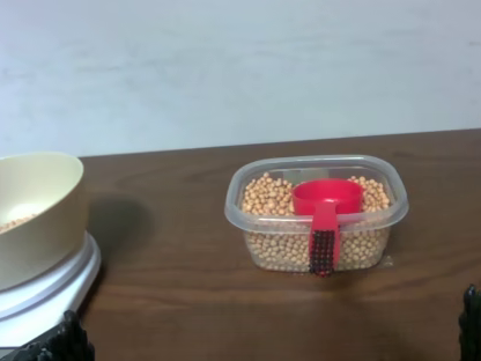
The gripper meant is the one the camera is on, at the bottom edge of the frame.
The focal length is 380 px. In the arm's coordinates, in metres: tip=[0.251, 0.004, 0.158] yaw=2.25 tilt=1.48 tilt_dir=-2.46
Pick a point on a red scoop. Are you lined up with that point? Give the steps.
Red scoop: at (341, 197)
Spot straight below the gripper: below the image
Gap right in the image ≈ 0.066 m
Gap up in the image ≈ 0.242 m
Image right, in the arm's axes = (cos(yaw), sin(yaw)) = (cos(2.25), sin(2.25)) = (-0.628, 0.778)
Image up, in the arm's axes = (-sin(yaw), cos(yaw)) = (-0.778, -0.628)
Move = gap right · image right + gap up · image up = 0.066 · (-0.628, 0.778) + 0.242 · (-0.778, -0.628) = (-0.230, -0.101) m
Target = tip + move = (0.251, 0.004) + (-0.230, -0.101) = (0.021, -0.097) m
Length of the move = √((-0.230)² + (-0.101)²) = 0.251 m
Lined up (within 0.02 m)? 0.251 ≥ 0.02, so no
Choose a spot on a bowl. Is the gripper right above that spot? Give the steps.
Bowl: at (17, 189)
Spot straight below the gripper: below the image
Gap right in the image ≈ -0.271 m
Gap up in the image ≈ 0.290 m
Image right, in the arm's axes = (cos(yaw), sin(yaw)) = (cos(2.25), sin(2.25)) = (-0.628, 0.778)
Image up, in the arm's axes = (-sin(yaw), cos(yaw)) = (-0.778, -0.628)
Move = gap right · image right + gap up · image up = -0.271 · (-0.628, 0.778) + 0.290 · (-0.778, -0.628) = (-0.055, -0.393) m
Target = tip + move = (0.251, 0.004) + (-0.055, -0.393) = (0.196, -0.389) m
Length of the move = √((-0.055)² + (-0.393)²) = 0.397 m
Lined up (within 0.02 m)? 0.397 ≥ 0.02, so no
